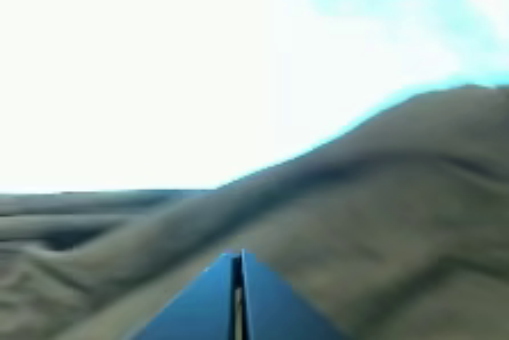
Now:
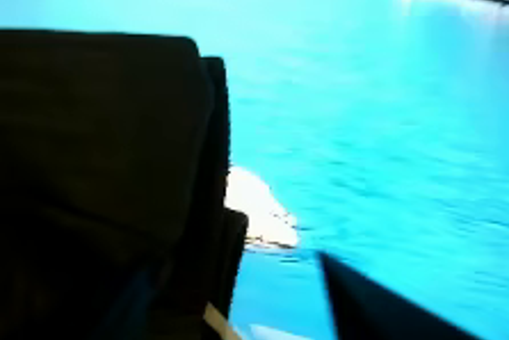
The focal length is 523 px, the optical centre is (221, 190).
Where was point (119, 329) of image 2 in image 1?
on the gripper
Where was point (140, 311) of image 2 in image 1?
on the gripper
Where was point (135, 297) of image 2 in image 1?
on the gripper
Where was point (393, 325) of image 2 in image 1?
on the gripper
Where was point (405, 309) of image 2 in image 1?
on the gripper
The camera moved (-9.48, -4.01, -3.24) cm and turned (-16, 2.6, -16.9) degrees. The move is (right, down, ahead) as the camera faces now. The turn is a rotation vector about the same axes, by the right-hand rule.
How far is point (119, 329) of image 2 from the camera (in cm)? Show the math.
In image 1: it moves with the camera, so can't triangulate
Depth ≈ 15.1 cm
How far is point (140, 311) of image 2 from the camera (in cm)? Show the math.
In image 1: it moves with the camera, so can't triangulate
Depth ≈ 17.3 cm
